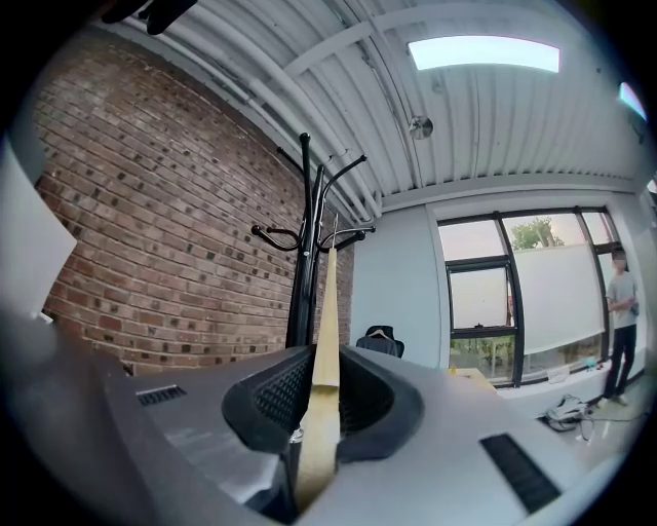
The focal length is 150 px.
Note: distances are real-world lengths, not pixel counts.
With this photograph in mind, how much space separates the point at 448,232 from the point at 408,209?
65.3 centimetres

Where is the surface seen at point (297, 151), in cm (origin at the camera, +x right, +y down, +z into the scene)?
(-27.9, -97.1, 116.1)

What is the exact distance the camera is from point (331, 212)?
1.760 metres

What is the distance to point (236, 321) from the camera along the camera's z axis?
76.7cm

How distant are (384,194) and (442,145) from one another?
101.0 cm

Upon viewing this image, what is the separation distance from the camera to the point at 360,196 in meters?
1.788

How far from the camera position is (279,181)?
112.3 cm

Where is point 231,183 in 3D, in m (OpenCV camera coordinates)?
(-0.590, -0.483, 0.785)

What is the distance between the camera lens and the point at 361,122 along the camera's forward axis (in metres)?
1.189

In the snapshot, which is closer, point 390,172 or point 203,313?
point 203,313

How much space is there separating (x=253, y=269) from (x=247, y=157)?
77.3cm

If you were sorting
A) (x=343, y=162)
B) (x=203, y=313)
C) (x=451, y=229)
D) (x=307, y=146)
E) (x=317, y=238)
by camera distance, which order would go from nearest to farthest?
(x=307, y=146)
(x=317, y=238)
(x=203, y=313)
(x=343, y=162)
(x=451, y=229)

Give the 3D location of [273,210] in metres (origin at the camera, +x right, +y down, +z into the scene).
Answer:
(-0.405, -0.388, 1.060)

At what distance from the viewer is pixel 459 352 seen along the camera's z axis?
1.365 meters

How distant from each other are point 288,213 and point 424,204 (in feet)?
5.974

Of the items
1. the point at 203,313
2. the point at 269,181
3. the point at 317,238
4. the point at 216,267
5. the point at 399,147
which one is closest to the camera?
the point at 317,238

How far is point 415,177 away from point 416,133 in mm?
991

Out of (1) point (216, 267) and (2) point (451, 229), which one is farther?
(2) point (451, 229)

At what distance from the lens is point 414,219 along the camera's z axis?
1898mm

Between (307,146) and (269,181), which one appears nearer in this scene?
(307,146)

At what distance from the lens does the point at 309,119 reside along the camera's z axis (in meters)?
1.005

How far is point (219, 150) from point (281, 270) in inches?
35.33

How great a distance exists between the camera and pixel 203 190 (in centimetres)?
64.7
